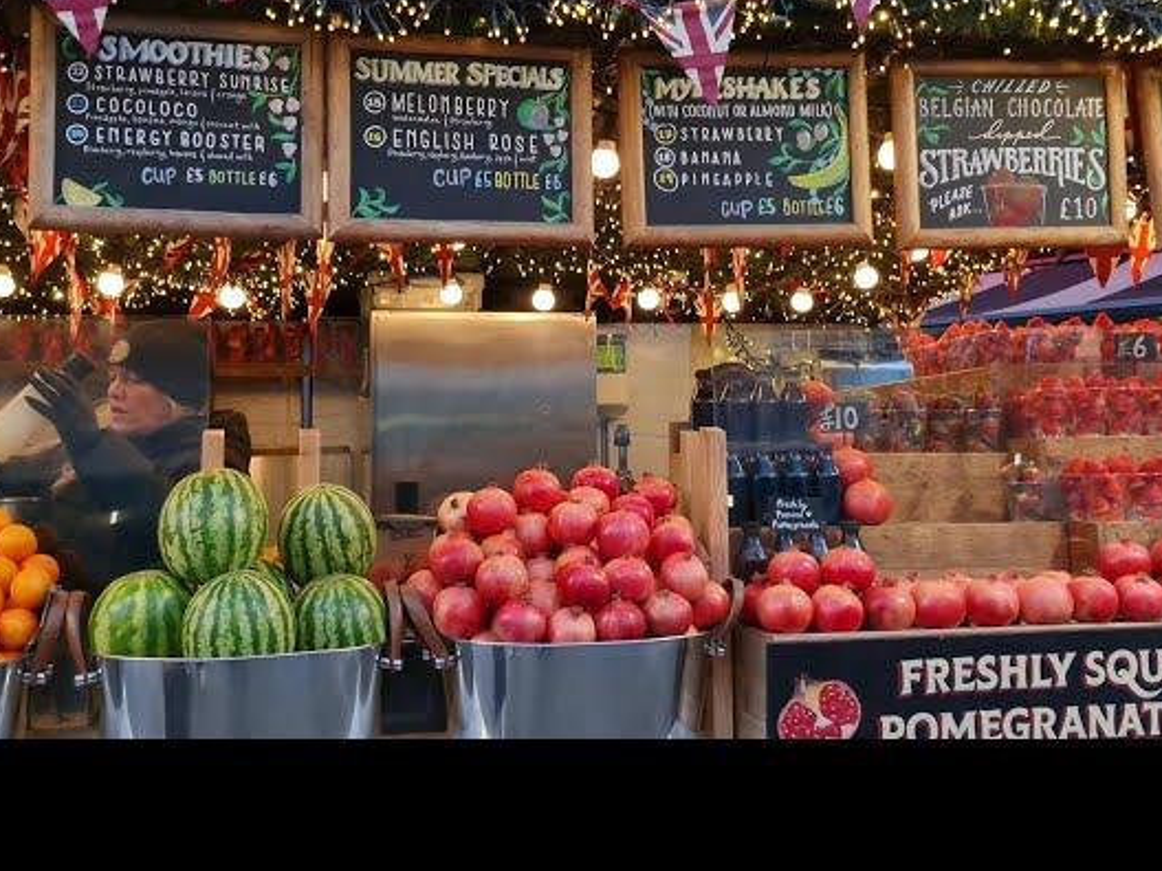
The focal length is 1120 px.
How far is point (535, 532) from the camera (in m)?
3.16
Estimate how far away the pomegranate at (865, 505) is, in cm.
365.4
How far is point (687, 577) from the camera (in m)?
2.97
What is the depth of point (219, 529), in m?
2.87
